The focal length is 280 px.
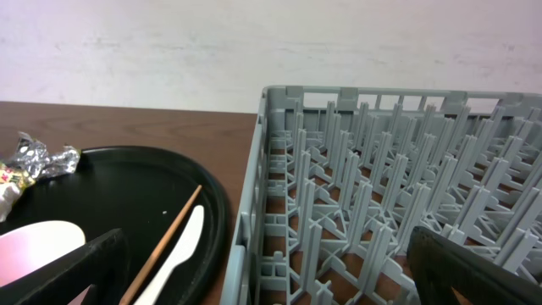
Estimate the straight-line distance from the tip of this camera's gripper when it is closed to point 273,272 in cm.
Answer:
18.2

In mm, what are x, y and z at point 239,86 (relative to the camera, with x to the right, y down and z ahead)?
(-64, -140, 600)

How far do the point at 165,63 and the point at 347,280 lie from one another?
0.543 m

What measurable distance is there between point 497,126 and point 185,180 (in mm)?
512

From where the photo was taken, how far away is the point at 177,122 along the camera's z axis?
1.914 feet

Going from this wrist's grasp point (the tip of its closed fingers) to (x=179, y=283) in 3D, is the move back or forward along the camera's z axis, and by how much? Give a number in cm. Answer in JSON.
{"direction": "forward", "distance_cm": 16.3}

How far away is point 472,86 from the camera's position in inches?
21.65

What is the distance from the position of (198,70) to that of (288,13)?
22.0cm

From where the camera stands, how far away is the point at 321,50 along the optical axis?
1.793 ft

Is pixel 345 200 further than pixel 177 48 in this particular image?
No

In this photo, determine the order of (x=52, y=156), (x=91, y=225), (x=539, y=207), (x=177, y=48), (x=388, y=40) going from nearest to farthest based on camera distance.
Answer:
1. (x=539, y=207)
2. (x=91, y=225)
3. (x=52, y=156)
4. (x=388, y=40)
5. (x=177, y=48)

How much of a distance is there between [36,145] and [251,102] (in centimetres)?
38.4

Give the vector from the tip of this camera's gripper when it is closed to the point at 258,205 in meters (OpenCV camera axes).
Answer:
(-0.009, 0.018, 0.175)

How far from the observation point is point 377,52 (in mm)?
537

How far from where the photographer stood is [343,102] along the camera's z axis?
1.568 ft

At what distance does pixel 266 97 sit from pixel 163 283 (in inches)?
11.13

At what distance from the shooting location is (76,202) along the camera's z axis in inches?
14.08

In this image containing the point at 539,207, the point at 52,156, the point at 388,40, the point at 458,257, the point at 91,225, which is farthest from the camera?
the point at 388,40

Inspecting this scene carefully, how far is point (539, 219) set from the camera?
307 millimetres

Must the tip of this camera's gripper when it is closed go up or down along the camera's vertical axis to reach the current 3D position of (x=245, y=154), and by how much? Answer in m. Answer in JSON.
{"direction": "up", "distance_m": 0.029}

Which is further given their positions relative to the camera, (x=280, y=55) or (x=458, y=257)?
(x=280, y=55)

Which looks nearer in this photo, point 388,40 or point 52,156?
point 52,156

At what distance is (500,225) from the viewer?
1.041ft

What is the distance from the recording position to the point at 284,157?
17.09 inches

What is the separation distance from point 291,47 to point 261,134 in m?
0.300

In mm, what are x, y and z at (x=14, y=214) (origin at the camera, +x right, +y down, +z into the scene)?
(-312, 78, 335)

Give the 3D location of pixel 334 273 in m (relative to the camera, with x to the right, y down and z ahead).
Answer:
(0.066, 0.122, 0.274)
